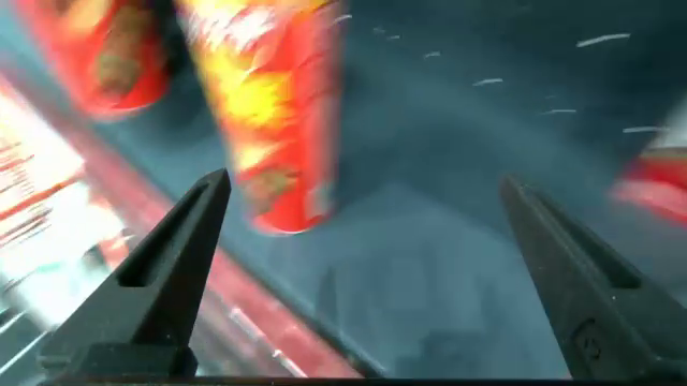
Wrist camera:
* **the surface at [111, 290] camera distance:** 73 mm.
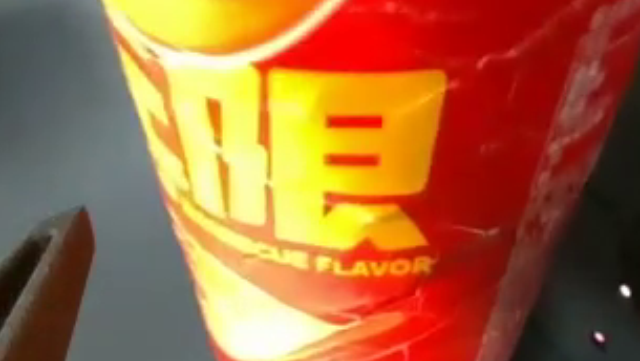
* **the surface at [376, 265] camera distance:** 80 mm.
